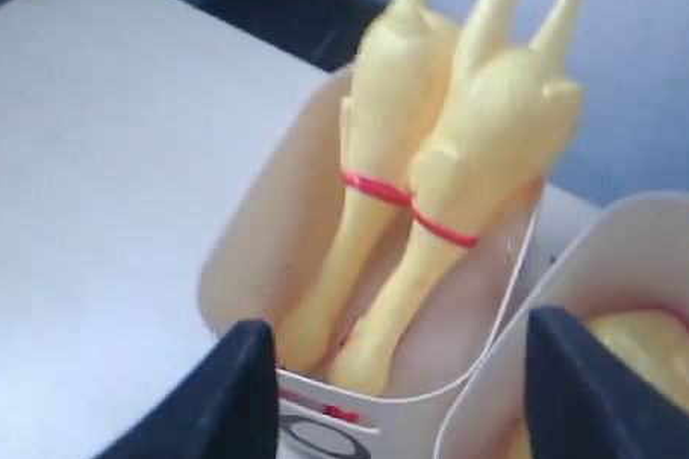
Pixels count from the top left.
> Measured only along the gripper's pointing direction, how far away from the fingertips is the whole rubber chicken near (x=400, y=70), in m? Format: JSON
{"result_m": 0.359}
